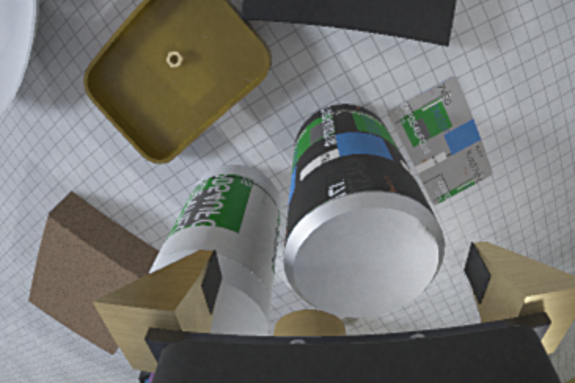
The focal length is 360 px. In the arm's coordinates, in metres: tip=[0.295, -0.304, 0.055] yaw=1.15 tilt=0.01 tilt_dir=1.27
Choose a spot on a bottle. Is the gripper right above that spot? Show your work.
Bottle: at (241, 242)
Going straight down, the gripper lands at: (331, 154)
Gap right in the image ~ -0.051 m
Gap up in the image ~ -0.014 m
Image right, in the arm's axes = (cos(yaw), sin(yaw)) = (cos(1.15), sin(1.15)) = (0.408, 0.913)
Image up, in the arm's axes = (-sin(yaw), cos(yaw)) = (-0.913, 0.408)
Move = gap right * image right + gap up * image up = -0.051 * (0.408, 0.913) + (-0.014) * (-0.913, 0.408) = (-0.008, -0.052) m
New position = tip + move = (0.295, -0.304) + (-0.008, -0.052) = (0.287, -0.356) m
Length of the move = sqrt((-0.008)**2 + (-0.052)**2) = 0.053 m
Lined up (within 0.02 m)? 0.053 >= 0.02, so no
